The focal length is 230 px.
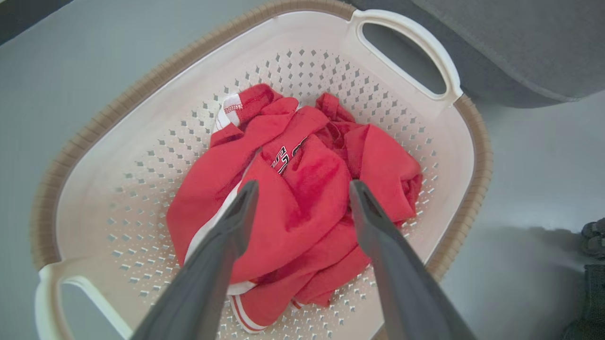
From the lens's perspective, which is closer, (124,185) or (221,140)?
(124,185)

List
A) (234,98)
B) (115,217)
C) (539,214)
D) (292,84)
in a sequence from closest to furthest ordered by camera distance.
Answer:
(115,217), (234,98), (292,84), (539,214)

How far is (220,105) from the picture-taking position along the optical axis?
0.741 feet

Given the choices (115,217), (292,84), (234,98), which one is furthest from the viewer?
(292,84)

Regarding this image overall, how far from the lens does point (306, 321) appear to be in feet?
0.726

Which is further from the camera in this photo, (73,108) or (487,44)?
(73,108)

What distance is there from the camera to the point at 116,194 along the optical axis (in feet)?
0.586

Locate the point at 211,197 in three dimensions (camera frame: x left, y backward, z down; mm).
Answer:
(98, -240, 18)

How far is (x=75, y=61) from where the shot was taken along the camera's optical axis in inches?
11.98

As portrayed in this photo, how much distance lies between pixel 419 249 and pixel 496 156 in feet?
0.971

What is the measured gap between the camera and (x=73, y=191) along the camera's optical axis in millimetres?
145

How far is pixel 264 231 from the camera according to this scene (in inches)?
8.27

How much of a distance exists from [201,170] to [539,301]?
47.4cm

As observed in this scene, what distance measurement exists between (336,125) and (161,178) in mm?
200

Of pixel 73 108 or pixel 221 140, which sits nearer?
pixel 221 140

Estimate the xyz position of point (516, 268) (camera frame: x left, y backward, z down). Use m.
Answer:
(-0.299, -0.306, 0.124)

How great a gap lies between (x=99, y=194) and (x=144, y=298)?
84mm

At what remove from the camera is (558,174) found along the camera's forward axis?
0.355 meters

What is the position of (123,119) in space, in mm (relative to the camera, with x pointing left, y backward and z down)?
(128, -157, -43)

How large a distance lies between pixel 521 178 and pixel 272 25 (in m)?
0.418

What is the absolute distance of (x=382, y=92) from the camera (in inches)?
9.17

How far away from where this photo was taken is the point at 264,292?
0.699ft

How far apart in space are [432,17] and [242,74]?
0.234 meters
